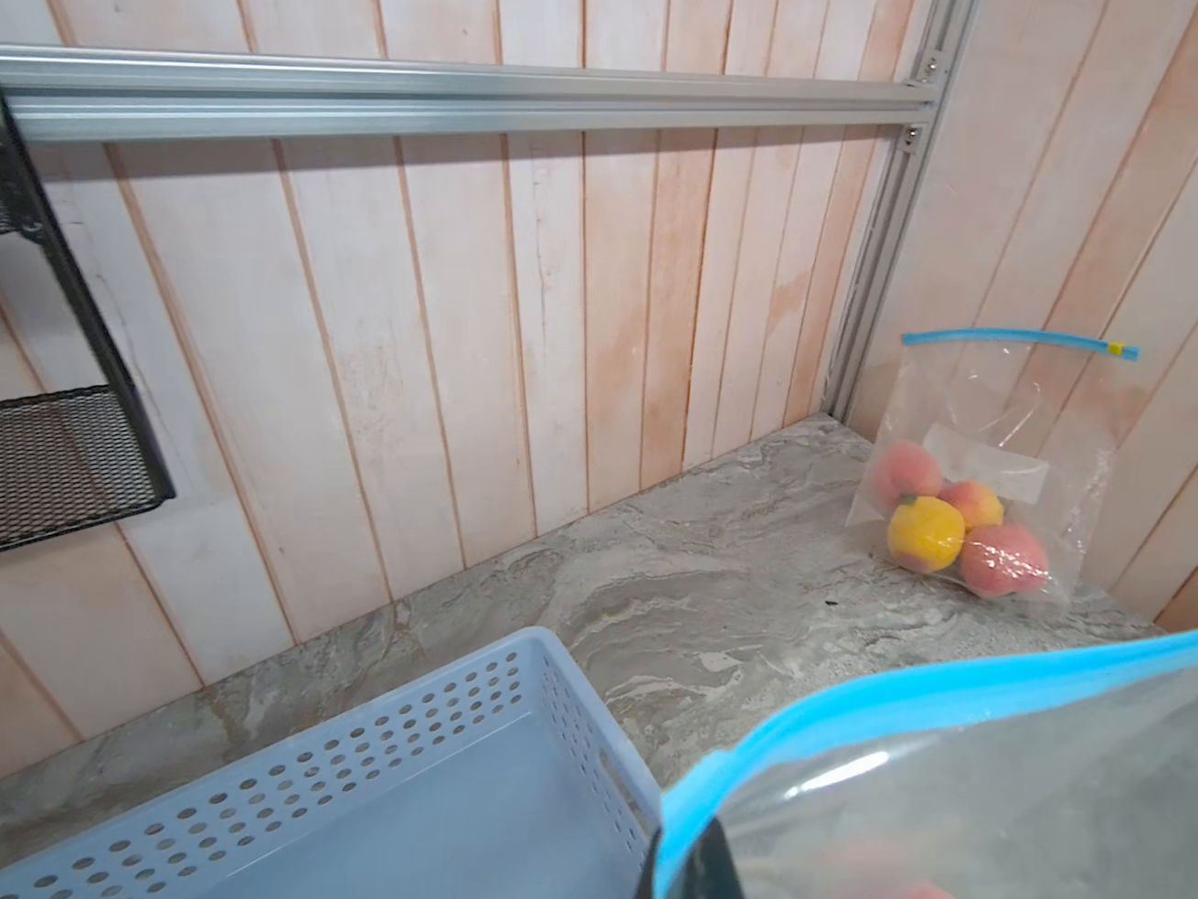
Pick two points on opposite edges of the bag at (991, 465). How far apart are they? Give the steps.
True size ≈ 27.8 cm
Endpoints: (956, 581), (1032, 331)
Size in pixels = √((1032 - 956)² + (581 - 331)²) = 261 px
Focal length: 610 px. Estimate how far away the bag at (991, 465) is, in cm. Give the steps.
Distance from the camera = focal length × true size / size in pixels = 610 × 27.8 / 261 = 65.0 cm
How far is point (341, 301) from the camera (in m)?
0.404
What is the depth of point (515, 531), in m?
0.606
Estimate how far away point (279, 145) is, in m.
0.344
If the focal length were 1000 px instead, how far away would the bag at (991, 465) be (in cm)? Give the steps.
Distance from the camera = focal length × true size / size in pixels = 1000 × 27.8 / 261 = 106.5 cm
